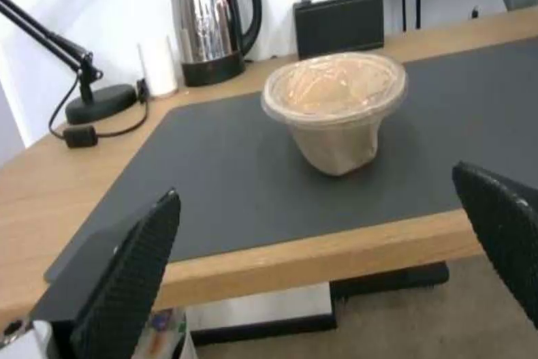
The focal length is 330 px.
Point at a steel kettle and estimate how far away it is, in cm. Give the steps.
Pixel: (212, 42)
Endpoints: (173, 14), (261, 6)
Size in pixels = √((261 - 173)² + (14 - 6)²) = 88 px
True size ≈ 19.6 cm
Depth = focal length · true size / size in pixels = 330 · 19.6 / 88 = 73.5 cm
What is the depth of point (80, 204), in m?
0.394
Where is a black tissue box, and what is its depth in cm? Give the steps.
Pixel: (346, 24)
Endpoints: (296, 29), (383, 17)
Size in pixels = √((383 - 296)² + (29 - 17)²) = 88 px
True size ≈ 19.5 cm
Depth = focal length · true size / size in pixels = 330 · 19.5 / 88 = 73.1 cm
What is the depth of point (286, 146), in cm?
41.9
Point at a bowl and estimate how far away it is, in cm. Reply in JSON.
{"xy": [335, 83], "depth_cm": 41.9}
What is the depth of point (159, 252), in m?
0.104
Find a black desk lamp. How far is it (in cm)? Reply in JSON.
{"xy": [95, 105], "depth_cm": 67.2}
